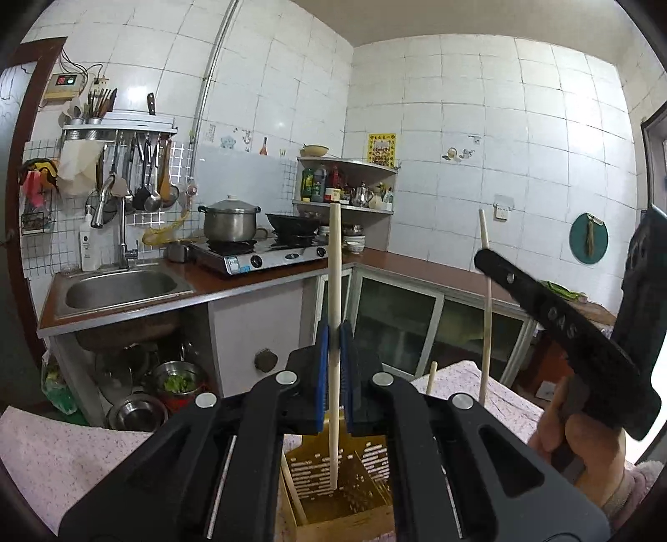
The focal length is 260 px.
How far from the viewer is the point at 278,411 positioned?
6.5 cm

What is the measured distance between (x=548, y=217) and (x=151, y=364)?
7.792ft

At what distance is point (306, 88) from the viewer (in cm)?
160.1

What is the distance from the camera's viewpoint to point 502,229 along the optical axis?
1.457 m

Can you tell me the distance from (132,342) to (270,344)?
67.4cm

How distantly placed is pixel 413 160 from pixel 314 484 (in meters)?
1.975

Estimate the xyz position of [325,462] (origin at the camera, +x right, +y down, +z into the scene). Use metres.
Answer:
(-0.007, 0.187, 0.192)

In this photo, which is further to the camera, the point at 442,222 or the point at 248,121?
the point at 442,222

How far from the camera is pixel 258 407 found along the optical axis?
64 mm

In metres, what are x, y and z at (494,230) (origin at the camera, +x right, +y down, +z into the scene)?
(1.094, -0.239, 1.496)

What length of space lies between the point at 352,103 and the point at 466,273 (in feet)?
5.659

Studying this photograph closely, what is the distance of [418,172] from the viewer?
5.777ft

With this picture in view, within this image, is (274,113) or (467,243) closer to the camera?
(274,113)

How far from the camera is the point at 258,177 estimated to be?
151.6 centimetres

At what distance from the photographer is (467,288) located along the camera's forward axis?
1217 mm

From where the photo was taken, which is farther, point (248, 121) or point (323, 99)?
point (323, 99)

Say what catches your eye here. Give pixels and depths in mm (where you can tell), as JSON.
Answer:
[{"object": "pink patterned cloth", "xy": [62, 455]}, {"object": "yellow slotted holder", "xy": [354, 471], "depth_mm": 196}, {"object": "sink", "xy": [119, 288], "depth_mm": 697}]

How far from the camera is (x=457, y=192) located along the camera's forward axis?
5.292ft
